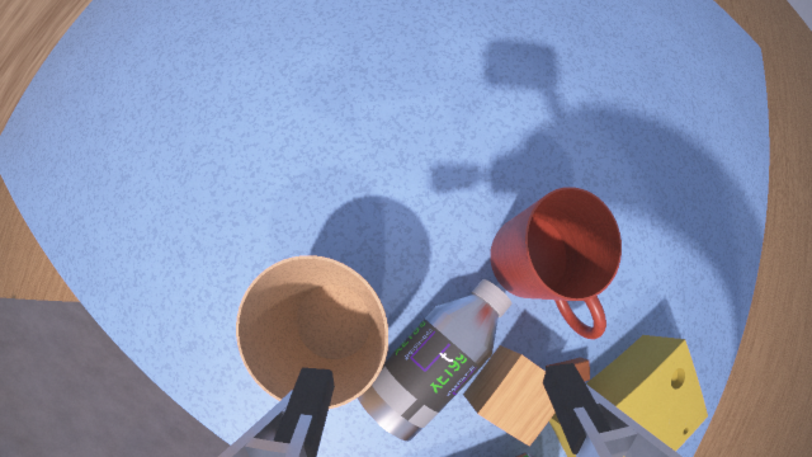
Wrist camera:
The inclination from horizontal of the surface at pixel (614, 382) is 90 degrees.
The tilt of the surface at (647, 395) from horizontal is 0 degrees.
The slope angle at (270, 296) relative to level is 85 degrees.
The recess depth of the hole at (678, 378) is 0.4 inches.
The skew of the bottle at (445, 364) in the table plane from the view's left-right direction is 47 degrees.
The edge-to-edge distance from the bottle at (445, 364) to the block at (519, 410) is 0.5 inches.
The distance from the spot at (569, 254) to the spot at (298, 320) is 9.3 inches.
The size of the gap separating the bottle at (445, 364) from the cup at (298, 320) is 0.4 inches.
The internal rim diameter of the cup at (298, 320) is 3.4 inches.
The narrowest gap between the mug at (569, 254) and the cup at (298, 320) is 3.7 inches.
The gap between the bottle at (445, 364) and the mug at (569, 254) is 0.5 inches.
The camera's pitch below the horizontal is 79 degrees.
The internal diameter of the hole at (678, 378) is 0.8 inches.
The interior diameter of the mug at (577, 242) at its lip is 2.9 inches.
